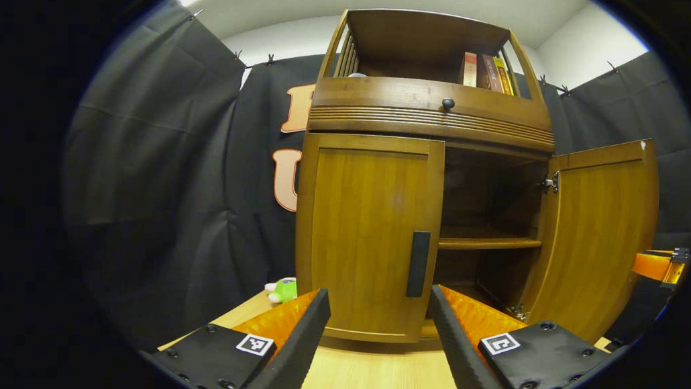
closer to camera: the wooden shoe cabinet at (429, 119) or the green toy at (282, 289)? Tell me briefly.
The wooden shoe cabinet is closer to the camera.
What's the depth to the inner shelf at (486, 242)? Tell me briefly.
The depth is 39.8 cm.
Find the distance between the dark vertical handle at (418, 264) and the camera. Tell me briefly.
Estimated at 35.8 cm.
Ranking the spot at pixel (310, 170) and the spot at pixel (298, 328) by distance from the camera, which comes out farther? Tell me briefly.
The spot at pixel (310, 170), it's more distant.
